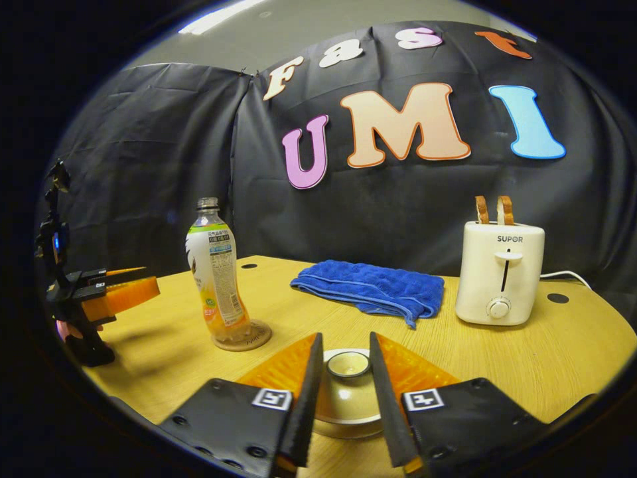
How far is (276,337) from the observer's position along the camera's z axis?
0.927 feet

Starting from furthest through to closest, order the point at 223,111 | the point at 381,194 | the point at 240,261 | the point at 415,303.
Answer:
the point at 223,111
the point at 240,261
the point at 381,194
the point at 415,303

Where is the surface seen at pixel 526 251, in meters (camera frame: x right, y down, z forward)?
(0.278, 0.018, 0.185)

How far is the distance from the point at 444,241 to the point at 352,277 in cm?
33.0

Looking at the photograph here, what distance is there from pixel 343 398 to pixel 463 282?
0.28 meters

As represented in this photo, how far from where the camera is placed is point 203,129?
0.92 metres

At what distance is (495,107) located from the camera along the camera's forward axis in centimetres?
34.7

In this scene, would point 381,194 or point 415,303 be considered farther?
point 381,194

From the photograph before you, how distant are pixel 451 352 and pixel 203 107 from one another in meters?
1.51

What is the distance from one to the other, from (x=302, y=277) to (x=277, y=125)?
2.796 feet

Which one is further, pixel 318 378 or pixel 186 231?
pixel 186 231

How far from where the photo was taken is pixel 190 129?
86.3 centimetres

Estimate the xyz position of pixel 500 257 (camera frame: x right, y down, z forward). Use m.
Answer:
(0.239, 0.028, 0.206)

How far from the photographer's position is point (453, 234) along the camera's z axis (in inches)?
20.92

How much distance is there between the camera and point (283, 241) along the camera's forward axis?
3.114 feet

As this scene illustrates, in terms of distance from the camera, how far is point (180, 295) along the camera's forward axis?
1.513ft

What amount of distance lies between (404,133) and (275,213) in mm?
654

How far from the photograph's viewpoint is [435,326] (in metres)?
0.27

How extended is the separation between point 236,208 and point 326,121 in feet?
2.10

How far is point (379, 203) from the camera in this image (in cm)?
65.5

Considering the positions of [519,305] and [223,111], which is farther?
[223,111]

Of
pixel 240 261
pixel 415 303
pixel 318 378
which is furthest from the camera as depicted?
pixel 240 261

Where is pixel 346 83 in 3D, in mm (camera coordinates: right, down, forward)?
(75, -699, 628)
